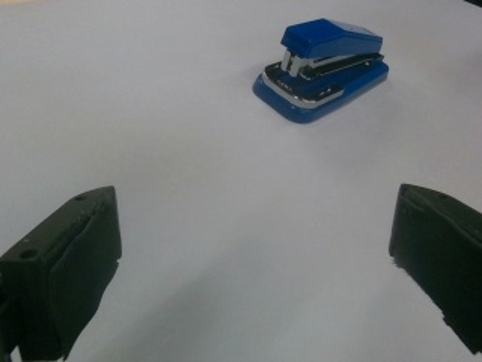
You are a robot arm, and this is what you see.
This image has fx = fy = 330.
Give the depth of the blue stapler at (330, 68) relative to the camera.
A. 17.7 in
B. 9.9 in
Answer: B
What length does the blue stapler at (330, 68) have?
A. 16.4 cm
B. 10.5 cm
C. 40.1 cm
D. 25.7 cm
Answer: B
